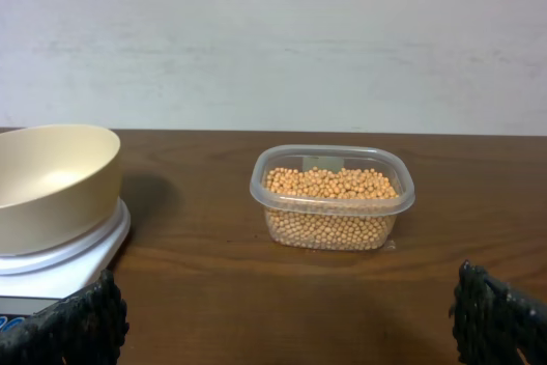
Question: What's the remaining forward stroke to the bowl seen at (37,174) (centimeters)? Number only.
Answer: 27.0

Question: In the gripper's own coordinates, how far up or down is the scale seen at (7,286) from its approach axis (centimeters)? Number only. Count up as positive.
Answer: -12.5

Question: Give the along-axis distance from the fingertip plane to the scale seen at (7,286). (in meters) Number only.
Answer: 0.148

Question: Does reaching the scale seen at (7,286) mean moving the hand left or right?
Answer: left

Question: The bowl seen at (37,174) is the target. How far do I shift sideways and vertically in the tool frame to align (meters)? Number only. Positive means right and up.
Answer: (-0.275, -0.073)

